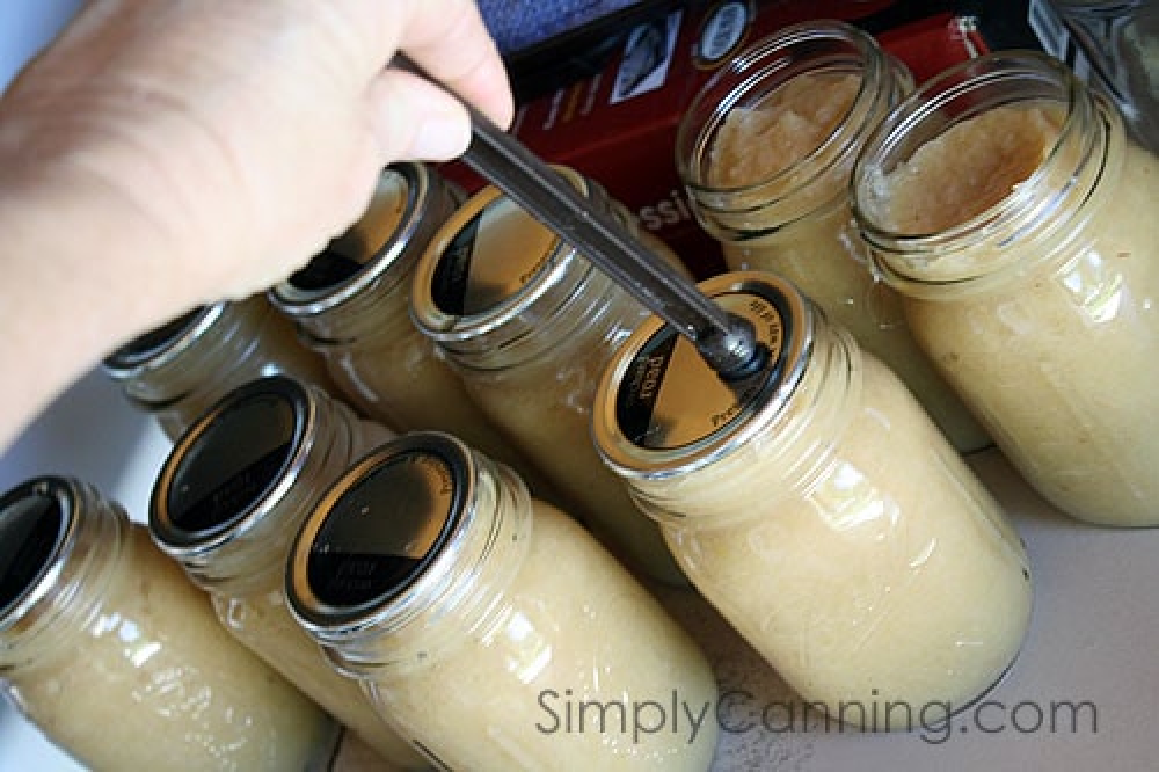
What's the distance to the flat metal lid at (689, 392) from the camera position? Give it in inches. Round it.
The depth is 22 inches.

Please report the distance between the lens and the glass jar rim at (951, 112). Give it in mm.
I'd estimate 583 millimetres.

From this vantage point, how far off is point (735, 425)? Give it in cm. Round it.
Close to 54 centimetres.

